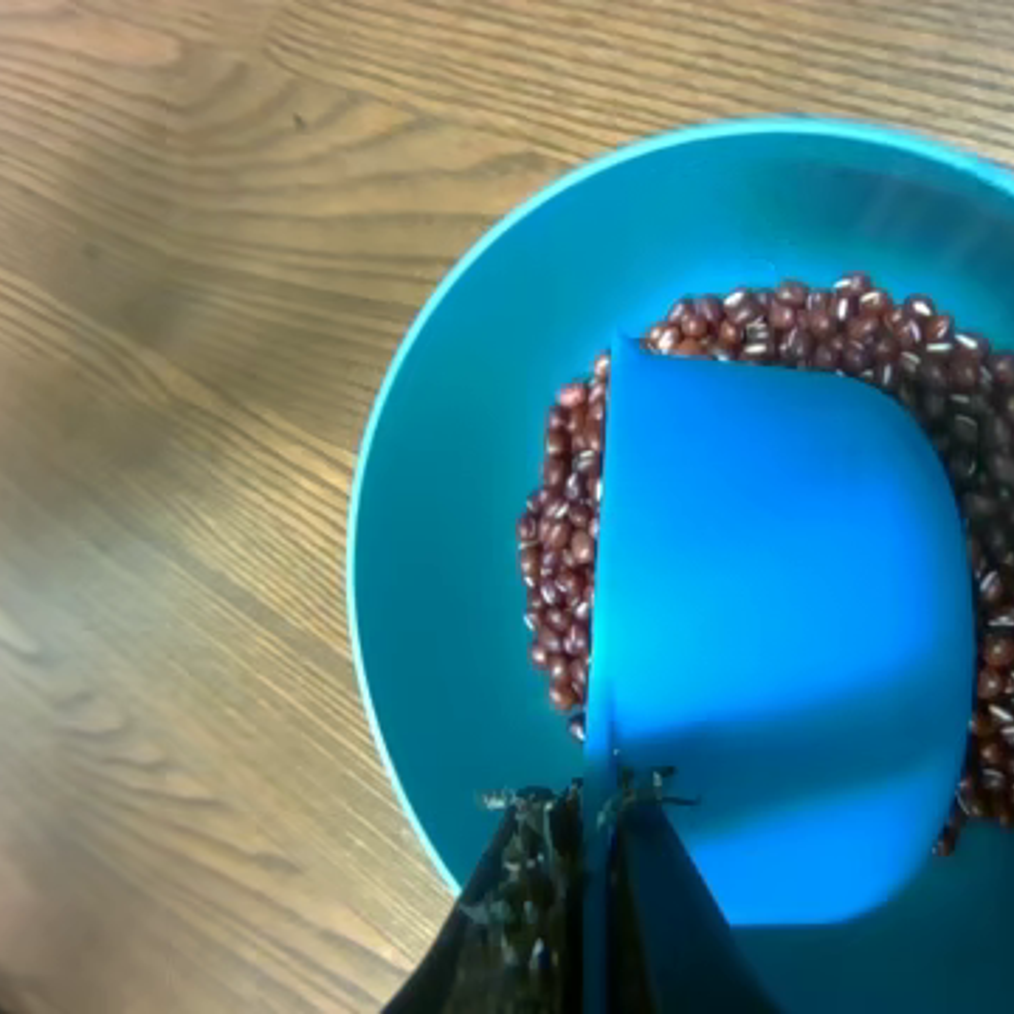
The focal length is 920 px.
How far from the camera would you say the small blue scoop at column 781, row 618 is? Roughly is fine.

approximately 10 centimetres

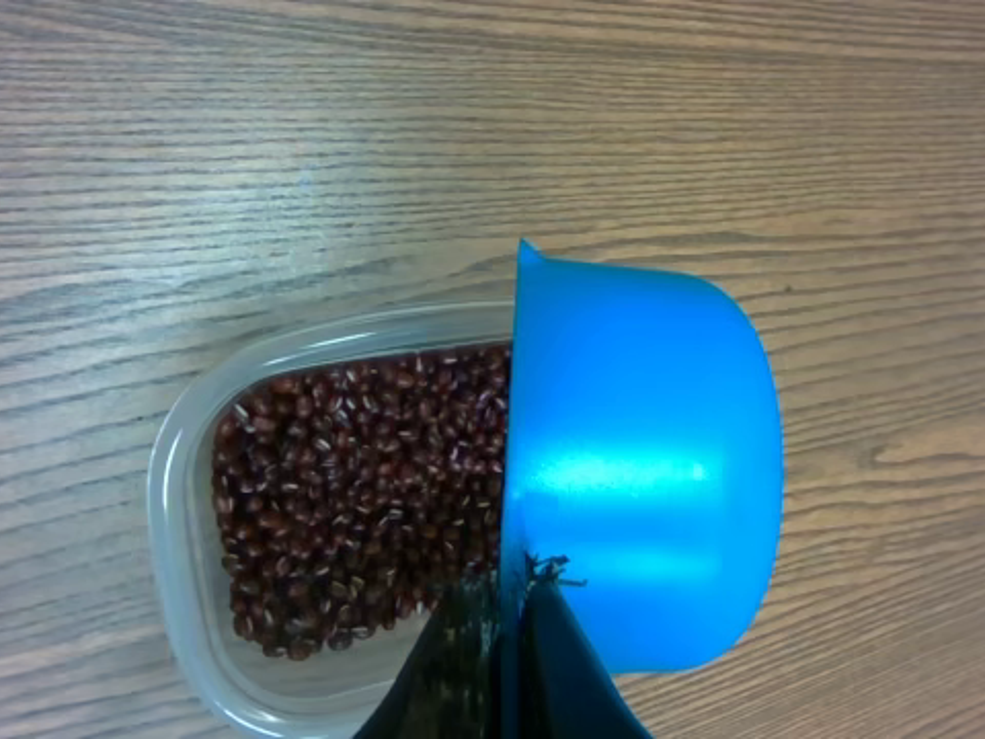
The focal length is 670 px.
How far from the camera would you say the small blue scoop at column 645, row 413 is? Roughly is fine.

approximately 10 centimetres

